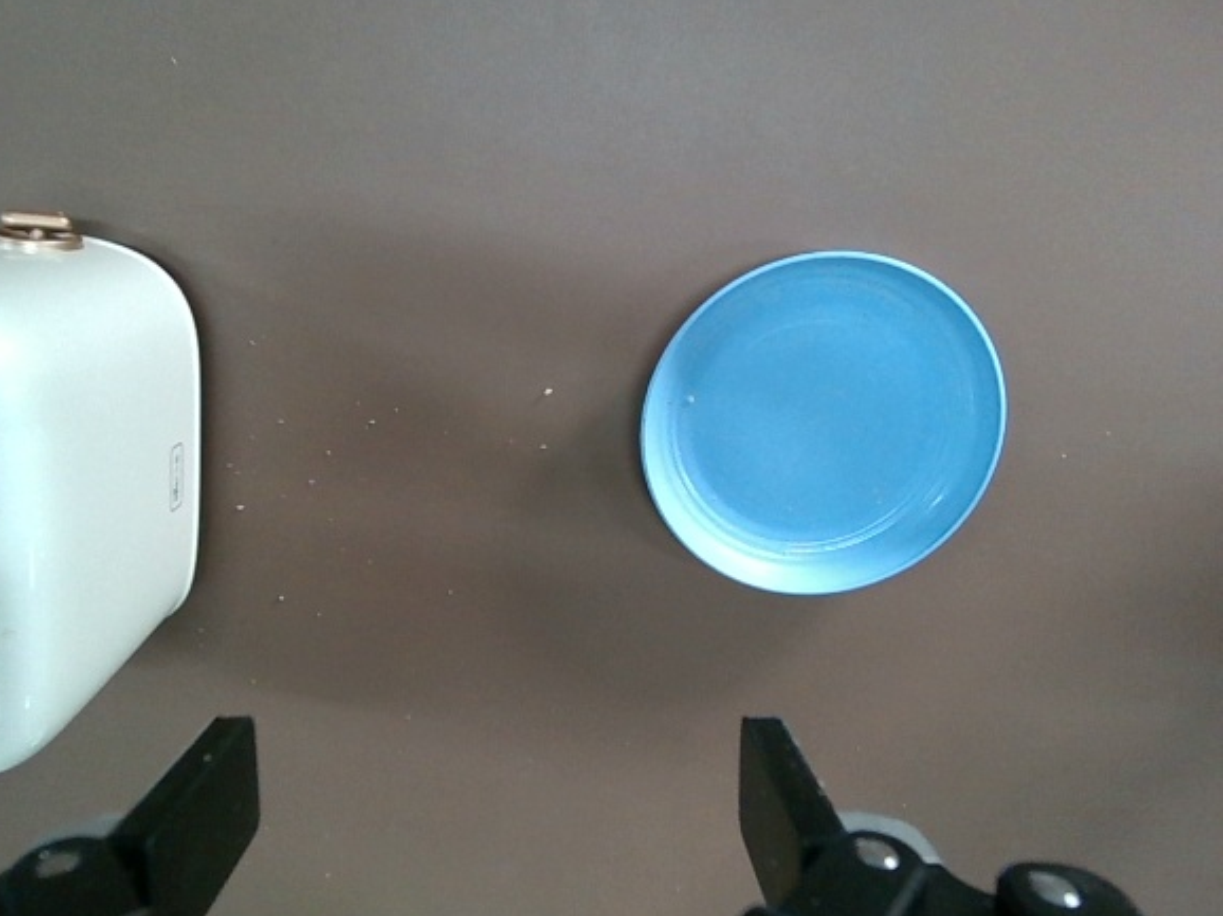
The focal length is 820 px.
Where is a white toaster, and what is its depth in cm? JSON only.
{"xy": [34, 345], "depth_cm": 31.8}
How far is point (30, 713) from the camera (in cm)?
34.9
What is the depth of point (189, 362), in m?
0.439
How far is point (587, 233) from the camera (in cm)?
44.1
